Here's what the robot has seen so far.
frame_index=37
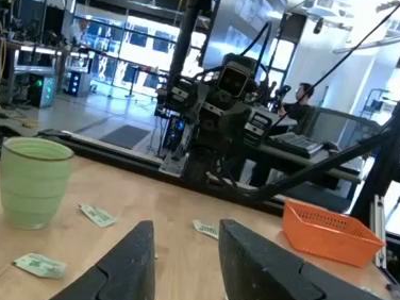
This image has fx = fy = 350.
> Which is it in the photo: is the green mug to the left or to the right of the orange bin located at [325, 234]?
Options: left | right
left
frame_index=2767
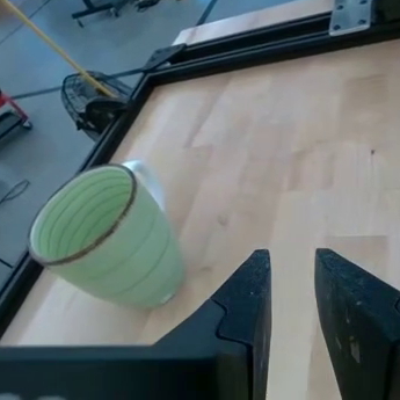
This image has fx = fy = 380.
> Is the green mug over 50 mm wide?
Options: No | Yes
Yes
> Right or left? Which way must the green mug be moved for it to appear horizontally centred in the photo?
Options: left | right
right
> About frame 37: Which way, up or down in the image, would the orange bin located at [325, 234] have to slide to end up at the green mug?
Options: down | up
up
